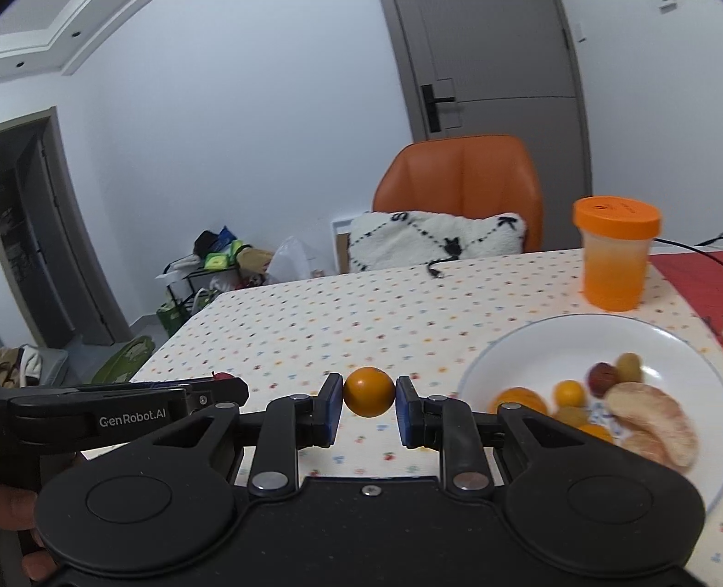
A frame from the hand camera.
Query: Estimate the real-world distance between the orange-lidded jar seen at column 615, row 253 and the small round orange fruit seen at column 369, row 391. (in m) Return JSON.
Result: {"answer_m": 0.300}
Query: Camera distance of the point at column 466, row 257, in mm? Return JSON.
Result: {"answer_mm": 786}
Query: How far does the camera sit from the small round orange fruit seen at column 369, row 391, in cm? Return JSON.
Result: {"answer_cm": 13.0}
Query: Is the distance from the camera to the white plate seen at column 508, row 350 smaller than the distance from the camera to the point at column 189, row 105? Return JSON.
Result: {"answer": true}
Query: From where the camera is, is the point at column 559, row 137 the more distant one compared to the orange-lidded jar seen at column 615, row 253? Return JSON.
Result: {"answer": true}
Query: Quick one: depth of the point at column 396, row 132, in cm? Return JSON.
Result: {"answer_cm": 153.4}
